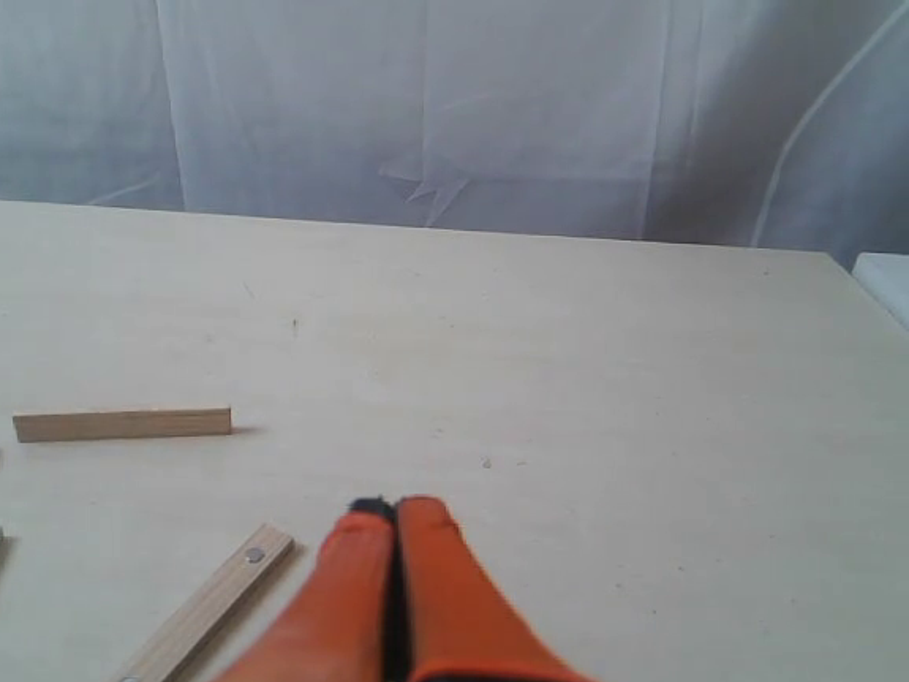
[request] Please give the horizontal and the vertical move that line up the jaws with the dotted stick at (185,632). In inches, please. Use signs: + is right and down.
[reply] [-3.3, 5.8]
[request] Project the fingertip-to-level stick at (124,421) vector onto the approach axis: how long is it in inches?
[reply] 11.0
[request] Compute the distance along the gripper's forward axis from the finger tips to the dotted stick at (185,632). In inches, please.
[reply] 6.2
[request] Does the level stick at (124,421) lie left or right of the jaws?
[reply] left
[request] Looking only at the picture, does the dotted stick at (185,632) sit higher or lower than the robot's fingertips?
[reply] lower
